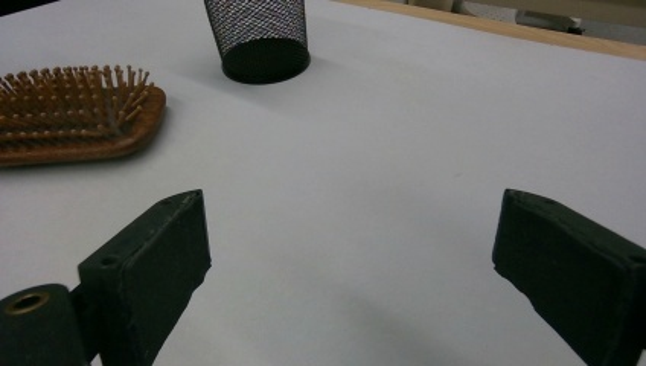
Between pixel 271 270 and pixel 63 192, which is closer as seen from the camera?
pixel 271 270

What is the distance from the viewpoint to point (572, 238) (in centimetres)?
7.0

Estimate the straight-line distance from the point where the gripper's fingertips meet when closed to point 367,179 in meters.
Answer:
0.090

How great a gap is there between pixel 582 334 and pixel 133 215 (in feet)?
0.661

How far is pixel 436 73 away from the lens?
287 millimetres

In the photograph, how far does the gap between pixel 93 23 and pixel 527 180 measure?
0.500 m

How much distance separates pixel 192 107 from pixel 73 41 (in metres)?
0.228

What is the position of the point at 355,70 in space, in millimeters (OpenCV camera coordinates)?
(30, -100, 296)

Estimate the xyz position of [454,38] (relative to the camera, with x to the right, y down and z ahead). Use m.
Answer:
(0.135, -0.146, 0.335)

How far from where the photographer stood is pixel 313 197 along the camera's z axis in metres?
0.192

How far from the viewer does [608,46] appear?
0.358 meters

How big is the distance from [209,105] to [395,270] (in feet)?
0.641

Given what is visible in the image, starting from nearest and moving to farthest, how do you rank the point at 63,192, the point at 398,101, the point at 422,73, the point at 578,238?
1. the point at 578,238
2. the point at 63,192
3. the point at 398,101
4. the point at 422,73

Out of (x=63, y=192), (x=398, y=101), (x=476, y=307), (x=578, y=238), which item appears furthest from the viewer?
(x=398, y=101)

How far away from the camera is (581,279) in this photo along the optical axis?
69 millimetres

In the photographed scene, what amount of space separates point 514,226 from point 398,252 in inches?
3.22

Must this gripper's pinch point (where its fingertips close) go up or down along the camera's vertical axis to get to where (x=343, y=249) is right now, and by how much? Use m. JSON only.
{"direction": "down", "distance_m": 0.027}

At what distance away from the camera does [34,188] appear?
20.6cm

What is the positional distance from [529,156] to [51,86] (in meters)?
0.321

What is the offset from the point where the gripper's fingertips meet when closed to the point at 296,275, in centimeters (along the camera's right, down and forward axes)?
(-2.1, 3.8, 4.6)

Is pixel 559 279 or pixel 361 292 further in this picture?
pixel 361 292

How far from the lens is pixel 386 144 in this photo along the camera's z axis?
0.733ft

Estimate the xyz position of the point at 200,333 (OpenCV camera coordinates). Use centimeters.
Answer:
(-5.2, 6.4, 14.0)

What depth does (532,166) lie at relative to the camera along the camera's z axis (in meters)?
0.202

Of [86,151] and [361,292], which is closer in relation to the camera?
[361,292]

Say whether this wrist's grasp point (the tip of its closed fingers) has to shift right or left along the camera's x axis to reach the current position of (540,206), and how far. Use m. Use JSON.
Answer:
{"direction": "right", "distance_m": 0.045}

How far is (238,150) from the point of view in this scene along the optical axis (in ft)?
0.737
